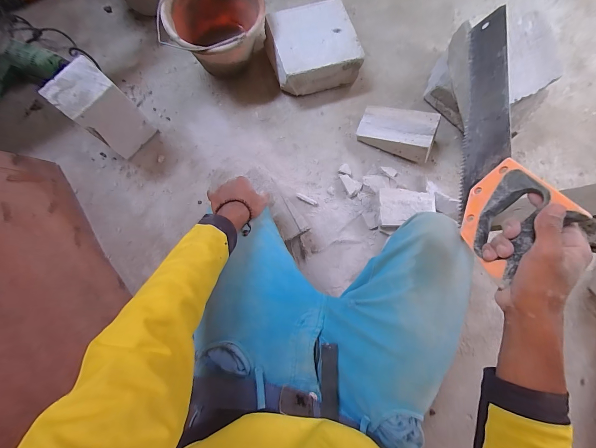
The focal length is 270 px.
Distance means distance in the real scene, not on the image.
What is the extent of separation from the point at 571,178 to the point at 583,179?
0.131 feet

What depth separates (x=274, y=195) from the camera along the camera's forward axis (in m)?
0.64

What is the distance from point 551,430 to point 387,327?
18.3 cm

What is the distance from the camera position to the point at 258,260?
464 millimetres

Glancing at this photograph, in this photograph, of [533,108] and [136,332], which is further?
[533,108]

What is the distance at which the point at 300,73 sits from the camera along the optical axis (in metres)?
0.70

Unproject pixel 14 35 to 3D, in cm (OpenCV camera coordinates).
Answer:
(-83.5, -55.4, 78.4)

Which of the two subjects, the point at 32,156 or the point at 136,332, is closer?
the point at 136,332

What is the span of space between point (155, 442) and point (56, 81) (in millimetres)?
707

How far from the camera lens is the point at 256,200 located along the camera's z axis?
19.21 inches

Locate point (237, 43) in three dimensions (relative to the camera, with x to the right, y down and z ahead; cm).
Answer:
(-14.3, -43.0, 63.3)

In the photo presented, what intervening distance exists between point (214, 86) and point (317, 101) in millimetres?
307

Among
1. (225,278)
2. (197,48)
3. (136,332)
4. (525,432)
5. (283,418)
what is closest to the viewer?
(136,332)

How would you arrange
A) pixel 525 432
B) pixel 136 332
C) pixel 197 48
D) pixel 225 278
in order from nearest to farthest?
pixel 136 332, pixel 525 432, pixel 225 278, pixel 197 48

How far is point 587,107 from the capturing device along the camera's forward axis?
32.50 inches

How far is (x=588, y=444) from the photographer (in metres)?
0.68

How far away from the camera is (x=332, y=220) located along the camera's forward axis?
2.415 ft

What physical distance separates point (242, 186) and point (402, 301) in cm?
33.2

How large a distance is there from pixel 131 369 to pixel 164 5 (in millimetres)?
787

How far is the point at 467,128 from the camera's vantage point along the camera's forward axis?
1.482ft

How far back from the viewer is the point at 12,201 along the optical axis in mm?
573

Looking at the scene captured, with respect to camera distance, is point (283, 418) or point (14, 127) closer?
point (283, 418)

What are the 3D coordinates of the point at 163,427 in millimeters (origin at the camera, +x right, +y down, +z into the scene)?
(-100, 152, 199)
